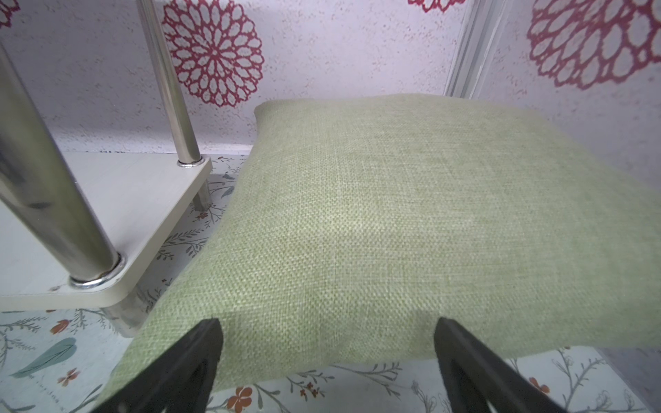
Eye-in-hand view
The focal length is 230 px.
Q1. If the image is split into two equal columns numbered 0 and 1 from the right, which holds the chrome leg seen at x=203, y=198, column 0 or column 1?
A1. column 1

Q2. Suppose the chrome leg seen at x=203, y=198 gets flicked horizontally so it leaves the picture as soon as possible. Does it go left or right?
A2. left

